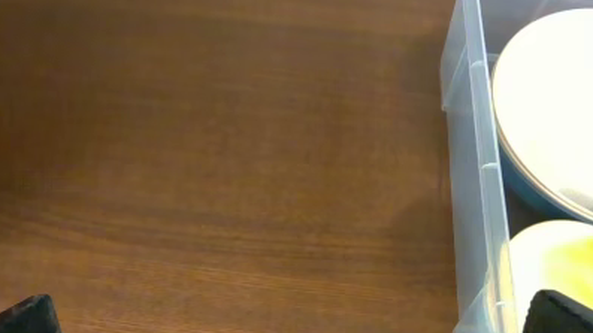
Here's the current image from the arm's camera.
Prompt: Give me the range from the camera to the point at column 0, row 265.
Response: ~38.5cm

Prompt: What's the straight distance from the point at column 311, row 214 over to the point at column 187, row 190?
Response: ~10.9cm

Prompt: Between the point at column 311, row 214 and the point at column 330, row 14, what's closest to the camera?
Response: the point at column 311, row 214

Prompt: How much is the distance from the point at column 257, row 227 to the point at column 456, row 199?
Response: ~16.9cm

Prompt: How far is the point at column 187, row 190 from where the picture was taken?
Response: ~42.2cm

Prompt: Say how far the point at column 177, row 27 is from the point at column 330, row 14.
Response: ~17.0cm

